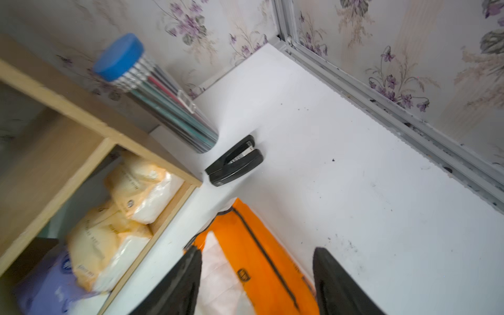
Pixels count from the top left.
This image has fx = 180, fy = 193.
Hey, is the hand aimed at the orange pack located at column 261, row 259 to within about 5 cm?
No.
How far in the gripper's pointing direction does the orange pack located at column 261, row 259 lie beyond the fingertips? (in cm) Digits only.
6
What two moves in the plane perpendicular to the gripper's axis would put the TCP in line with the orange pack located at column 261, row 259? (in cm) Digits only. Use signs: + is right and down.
[1, 8]
